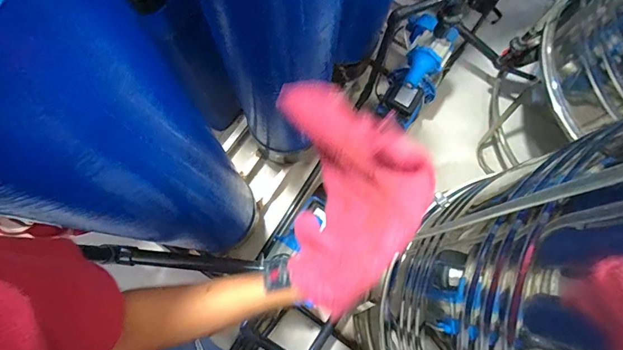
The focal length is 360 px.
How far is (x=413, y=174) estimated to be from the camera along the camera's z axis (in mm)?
425

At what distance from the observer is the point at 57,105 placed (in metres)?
0.319

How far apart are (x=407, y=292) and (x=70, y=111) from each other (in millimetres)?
785

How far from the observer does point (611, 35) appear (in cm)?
87.9

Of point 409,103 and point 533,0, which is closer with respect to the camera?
point 409,103

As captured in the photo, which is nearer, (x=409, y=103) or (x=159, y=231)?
(x=159, y=231)

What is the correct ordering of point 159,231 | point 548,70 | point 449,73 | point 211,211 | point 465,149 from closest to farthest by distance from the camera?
point 159,231
point 211,211
point 548,70
point 465,149
point 449,73

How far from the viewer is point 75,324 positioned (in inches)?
12.38

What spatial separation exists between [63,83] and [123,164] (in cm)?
18.5

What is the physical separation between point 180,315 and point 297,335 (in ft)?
3.177

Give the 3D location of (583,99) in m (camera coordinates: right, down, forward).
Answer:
(0.748, -0.207, 0.992)

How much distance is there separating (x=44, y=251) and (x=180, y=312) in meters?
0.148

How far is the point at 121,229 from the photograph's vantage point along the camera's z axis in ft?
1.792

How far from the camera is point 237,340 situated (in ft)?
4.029

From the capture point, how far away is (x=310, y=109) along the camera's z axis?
1.403 feet

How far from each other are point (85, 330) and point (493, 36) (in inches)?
68.46

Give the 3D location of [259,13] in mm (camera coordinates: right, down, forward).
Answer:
(-115, -356, 795)

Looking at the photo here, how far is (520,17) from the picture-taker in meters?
1.467

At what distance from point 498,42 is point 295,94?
1.466m

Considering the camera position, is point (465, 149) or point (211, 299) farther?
point (465, 149)

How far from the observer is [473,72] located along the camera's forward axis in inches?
58.50

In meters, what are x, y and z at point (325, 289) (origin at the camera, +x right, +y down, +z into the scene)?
(0.014, 0.121, 0.380)

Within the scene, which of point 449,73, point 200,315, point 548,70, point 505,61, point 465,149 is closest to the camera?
point 200,315
